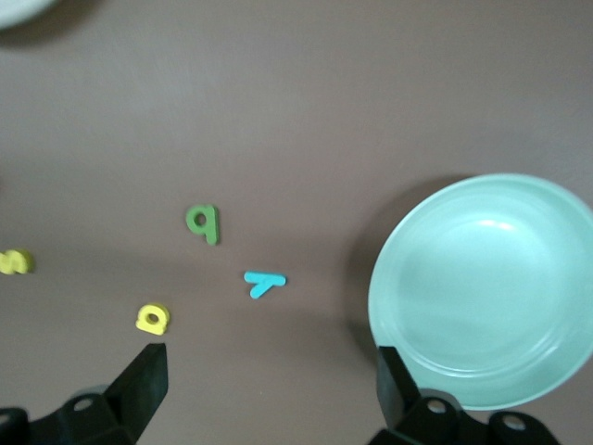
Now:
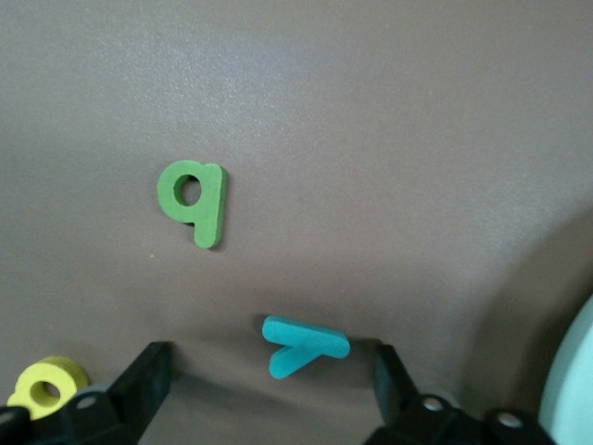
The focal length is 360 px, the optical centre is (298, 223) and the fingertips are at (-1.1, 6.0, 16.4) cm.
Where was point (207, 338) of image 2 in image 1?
[219, 285]
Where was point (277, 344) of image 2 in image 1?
[251, 283]
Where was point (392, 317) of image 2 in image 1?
[304, 263]
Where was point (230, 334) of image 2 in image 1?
[229, 281]
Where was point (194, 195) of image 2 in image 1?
[203, 221]
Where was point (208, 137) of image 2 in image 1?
[206, 193]
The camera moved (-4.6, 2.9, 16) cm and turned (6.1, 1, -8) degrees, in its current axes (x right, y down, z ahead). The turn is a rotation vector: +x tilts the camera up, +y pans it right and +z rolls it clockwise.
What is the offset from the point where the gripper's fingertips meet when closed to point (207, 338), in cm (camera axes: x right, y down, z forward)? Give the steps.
Same point in image 1: (219, 285)
Lens distortion: small, but there's too little parallax to triangulate reliably
Depth ≈ 14.7 cm
Right of the camera = (x - centre x) · depth / focal length = (207 - 298) · 14.7 / 360 = -3.7 cm
Down from the camera = (y - centre y) · depth / focal length = (338 - 223) · 14.7 / 360 = 4.7 cm
From the fingertips = (right, down, depth) - fingertips = (-3.7, 4.7, 14.7) - (-1.1, 6.0, 16.4) = (-2.6, -1.3, -1.7) cm
Between the fingers? maybe
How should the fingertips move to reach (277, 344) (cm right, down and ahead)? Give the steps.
Same point in image 1: (251, 283)
Lens distortion: small
With the camera's turn undone = (251, 283) rotated by (-6.1, -1, 8) degrees = (233, 316)
Shift in x = 233 - 277 = -44 px
Pixels from centre = 233 - 298 = -65 px
Depth = (focal length · move right - pixels from centre · move ahead) / shift = (360 · (-4.6) - (-65) · 16) / (-44) = (-1656 - (-1040)) / (-44) = -616 / (-44) = 14.0 cm
Right of the camera = (x - centre x) · depth / focal length = (277 - 298) · 14.0 / 360 = -0.8 cm
Down from the camera = (y - centre y) · depth / focal length = (344 - 223) · 14.0 / 360 = 4.7 cm
From the fingertips = (right, down, depth) - fingertips = (-0.8, 4.7, 14.0) - (-1.1, 6.0, 16.4) = (0.3, -1.3, -2.4) cm
Between the fingers? maybe
